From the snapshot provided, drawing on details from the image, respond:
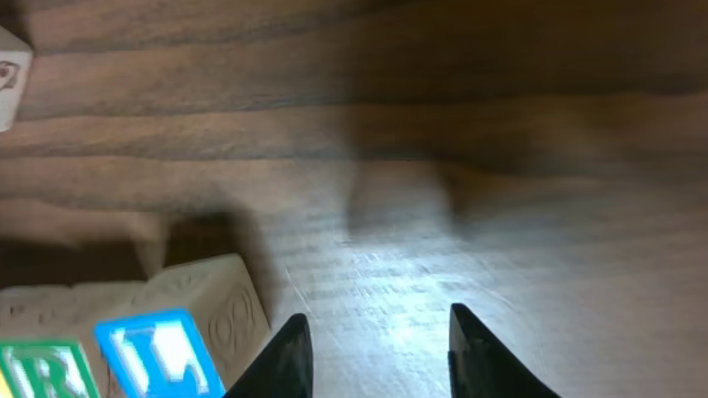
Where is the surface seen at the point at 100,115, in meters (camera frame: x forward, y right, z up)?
(0.123, -0.075, 0.025)

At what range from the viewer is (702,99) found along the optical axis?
9.2 cm

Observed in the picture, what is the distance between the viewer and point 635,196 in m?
0.101

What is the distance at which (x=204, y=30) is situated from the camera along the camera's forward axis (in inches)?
4.28

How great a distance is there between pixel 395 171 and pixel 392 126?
0.012 meters

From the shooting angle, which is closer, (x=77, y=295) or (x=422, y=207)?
(x=422, y=207)

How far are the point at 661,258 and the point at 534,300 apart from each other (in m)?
0.034

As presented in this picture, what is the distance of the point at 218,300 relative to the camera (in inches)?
4.47

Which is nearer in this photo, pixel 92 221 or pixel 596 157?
pixel 596 157

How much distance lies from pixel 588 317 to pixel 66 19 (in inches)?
6.63

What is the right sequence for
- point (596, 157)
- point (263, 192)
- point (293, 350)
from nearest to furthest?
point (293, 350), point (596, 157), point (263, 192)

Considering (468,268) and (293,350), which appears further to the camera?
(468,268)

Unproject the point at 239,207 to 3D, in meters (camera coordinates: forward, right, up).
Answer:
(0.124, -0.034, -0.003)

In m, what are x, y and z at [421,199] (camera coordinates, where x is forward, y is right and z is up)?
(0.112, 0.019, 0.000)

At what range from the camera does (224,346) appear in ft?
0.365

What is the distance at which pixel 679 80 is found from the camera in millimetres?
91

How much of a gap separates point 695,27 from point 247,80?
0.353ft

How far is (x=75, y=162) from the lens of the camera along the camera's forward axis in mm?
130

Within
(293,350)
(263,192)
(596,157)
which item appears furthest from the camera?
(263,192)

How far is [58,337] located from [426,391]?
107mm

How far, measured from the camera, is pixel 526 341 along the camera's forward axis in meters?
0.120

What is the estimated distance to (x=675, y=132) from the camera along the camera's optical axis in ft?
0.311

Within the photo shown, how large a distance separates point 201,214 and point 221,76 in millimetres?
42
